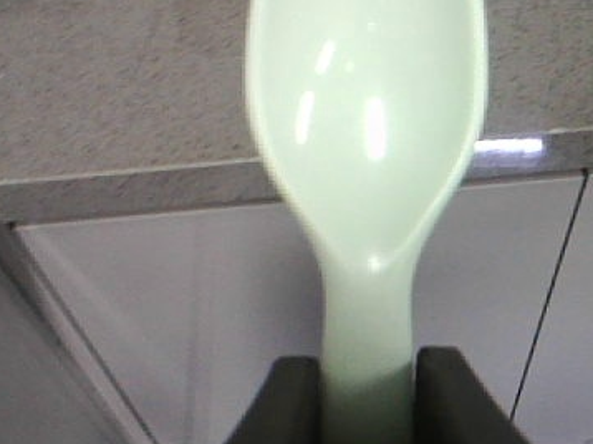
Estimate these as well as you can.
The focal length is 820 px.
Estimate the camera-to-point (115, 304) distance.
~26.3 in
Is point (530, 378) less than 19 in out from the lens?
no
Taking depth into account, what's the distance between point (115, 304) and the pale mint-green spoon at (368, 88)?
~22.9 in
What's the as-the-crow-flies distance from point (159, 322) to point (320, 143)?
~23.7 in
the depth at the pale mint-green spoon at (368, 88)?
~4.5 in
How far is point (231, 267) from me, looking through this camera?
~24.7 in
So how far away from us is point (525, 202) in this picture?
~22.5 in
